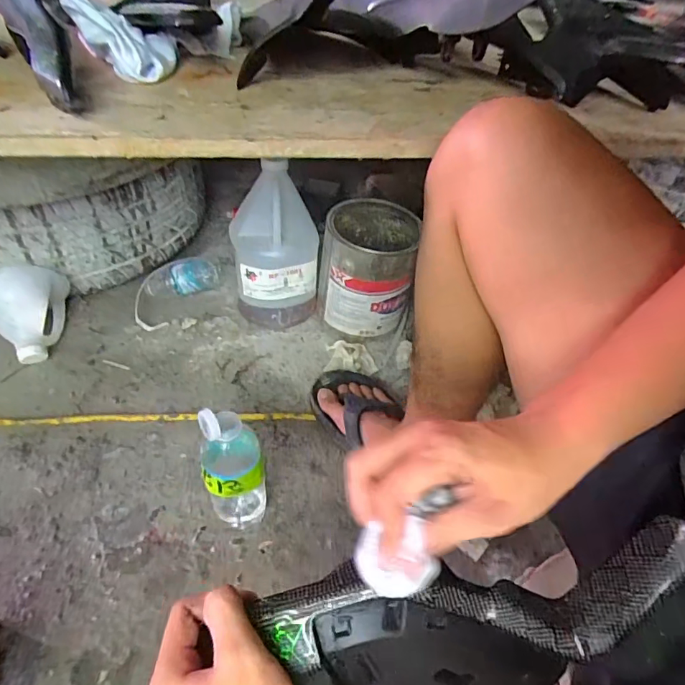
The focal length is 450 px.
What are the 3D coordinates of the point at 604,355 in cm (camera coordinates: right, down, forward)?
(16.7, 0.8, 28.9)

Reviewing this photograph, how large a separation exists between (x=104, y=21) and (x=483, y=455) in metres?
0.537

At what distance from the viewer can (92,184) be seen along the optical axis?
0.683 metres

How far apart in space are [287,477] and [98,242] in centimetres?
52.5

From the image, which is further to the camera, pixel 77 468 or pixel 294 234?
pixel 294 234

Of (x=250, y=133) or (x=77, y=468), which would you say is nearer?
(x=250, y=133)

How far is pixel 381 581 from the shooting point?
0.249 metres

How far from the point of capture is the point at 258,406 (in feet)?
2.392

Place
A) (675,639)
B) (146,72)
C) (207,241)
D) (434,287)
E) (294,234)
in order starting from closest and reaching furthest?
(675,639) < (434,287) < (146,72) < (294,234) < (207,241)

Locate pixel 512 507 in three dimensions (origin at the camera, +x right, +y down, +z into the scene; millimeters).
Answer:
(90, 88, 242)

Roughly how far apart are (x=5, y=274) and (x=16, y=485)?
323mm

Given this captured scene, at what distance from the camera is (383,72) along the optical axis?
1.794 feet

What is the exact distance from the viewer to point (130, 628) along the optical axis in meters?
0.500

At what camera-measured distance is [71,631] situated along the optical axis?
495 mm

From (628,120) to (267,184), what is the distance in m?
0.483

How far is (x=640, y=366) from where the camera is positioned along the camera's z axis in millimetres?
273

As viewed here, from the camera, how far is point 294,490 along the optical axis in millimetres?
632

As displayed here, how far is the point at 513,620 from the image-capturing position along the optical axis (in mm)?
268

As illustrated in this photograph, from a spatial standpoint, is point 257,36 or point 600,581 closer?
point 600,581

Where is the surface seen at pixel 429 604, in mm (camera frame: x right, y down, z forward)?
(50, 151, 262)

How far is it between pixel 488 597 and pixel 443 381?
216 mm

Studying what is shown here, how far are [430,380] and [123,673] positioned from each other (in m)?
0.439

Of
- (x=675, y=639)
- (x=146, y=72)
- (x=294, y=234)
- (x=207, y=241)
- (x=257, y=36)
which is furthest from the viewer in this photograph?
(x=207, y=241)
